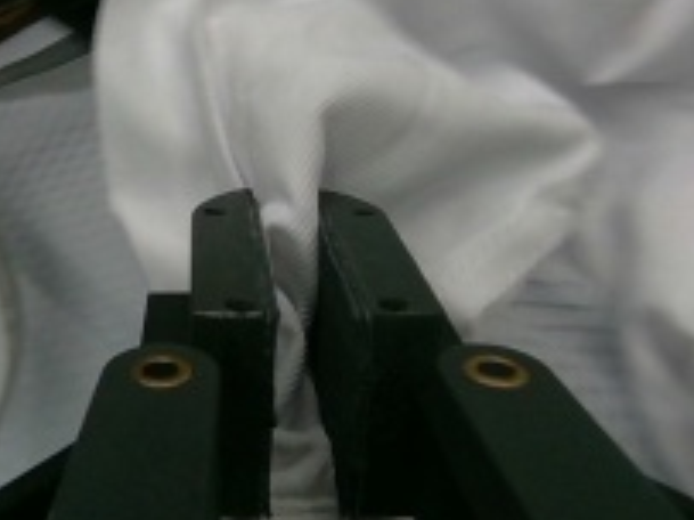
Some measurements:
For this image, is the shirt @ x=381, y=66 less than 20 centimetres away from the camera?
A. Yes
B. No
A
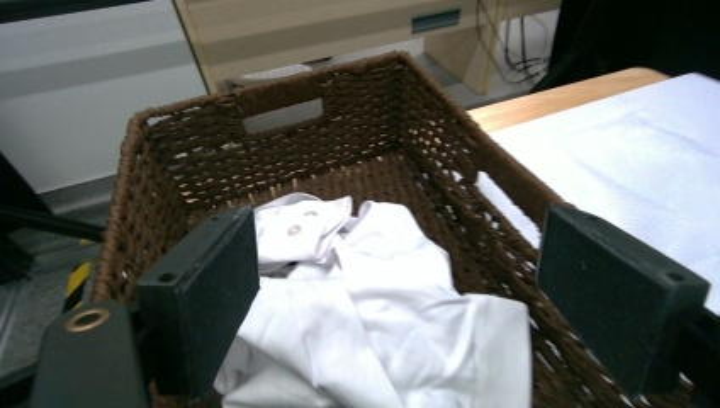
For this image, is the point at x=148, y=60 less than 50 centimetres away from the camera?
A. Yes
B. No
B
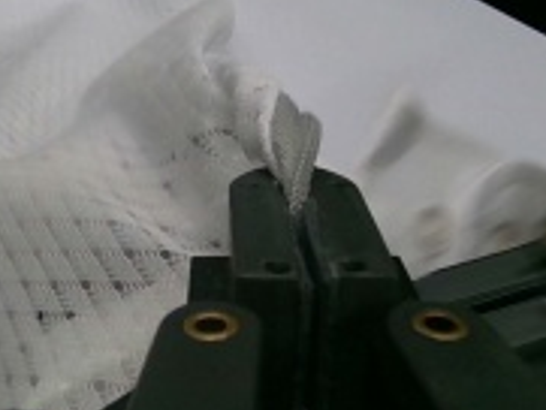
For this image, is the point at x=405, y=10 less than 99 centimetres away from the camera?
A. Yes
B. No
A
